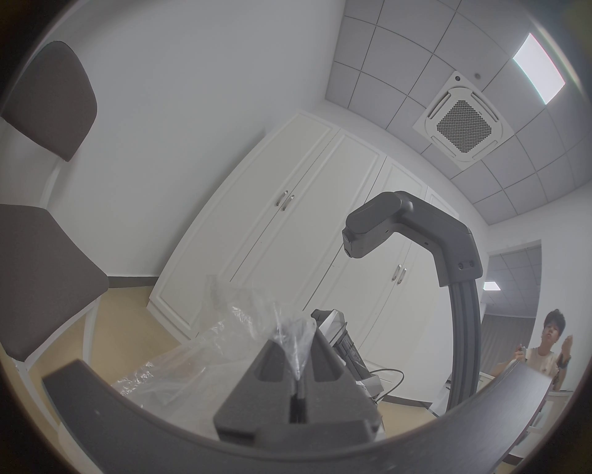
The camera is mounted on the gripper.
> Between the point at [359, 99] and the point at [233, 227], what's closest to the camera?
point at [233, 227]
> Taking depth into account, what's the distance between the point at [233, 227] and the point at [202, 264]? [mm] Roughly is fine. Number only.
274
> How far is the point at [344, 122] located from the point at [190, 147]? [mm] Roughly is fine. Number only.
1356
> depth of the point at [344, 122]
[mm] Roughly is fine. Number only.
1299
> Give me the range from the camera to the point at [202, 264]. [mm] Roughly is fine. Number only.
798
